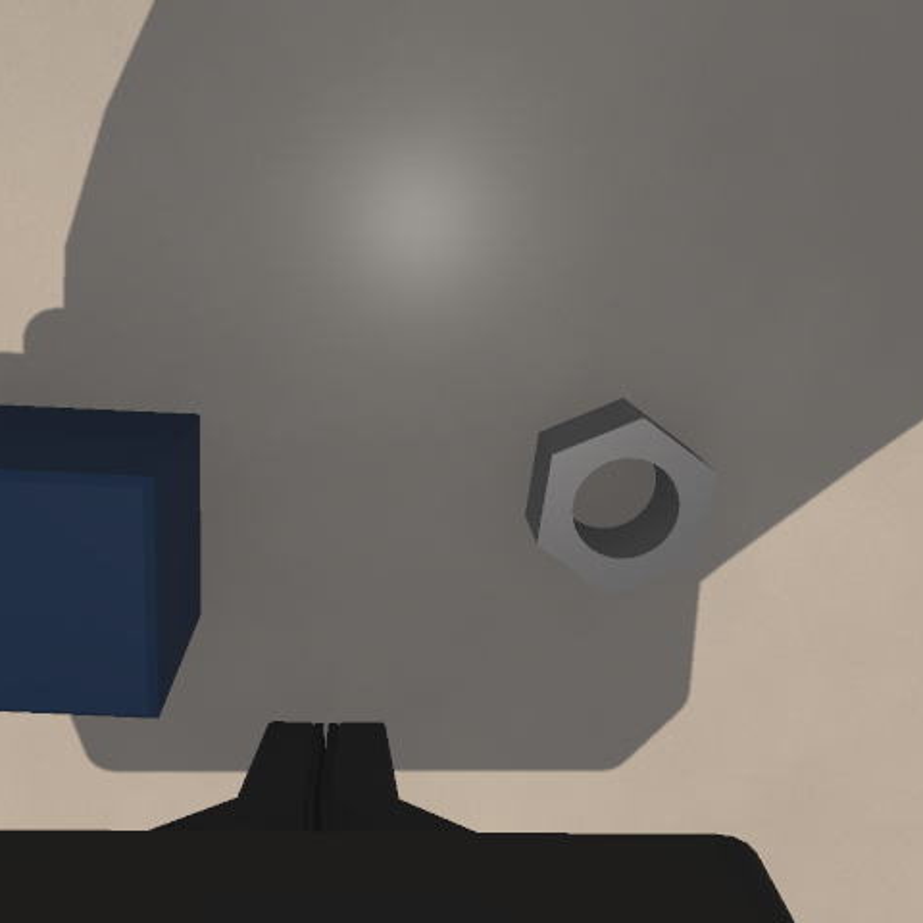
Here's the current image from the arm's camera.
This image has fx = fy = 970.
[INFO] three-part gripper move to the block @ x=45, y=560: Left 3.7 centimeters; up 3.8 centimeters; back 0.9 centimeters.
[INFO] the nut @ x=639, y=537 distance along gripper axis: 2.1 centimeters.
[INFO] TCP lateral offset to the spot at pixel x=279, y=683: Left 1.0 centimeters.
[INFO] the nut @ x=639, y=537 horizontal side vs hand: Right.
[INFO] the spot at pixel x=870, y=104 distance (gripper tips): 13.1 centimeters.
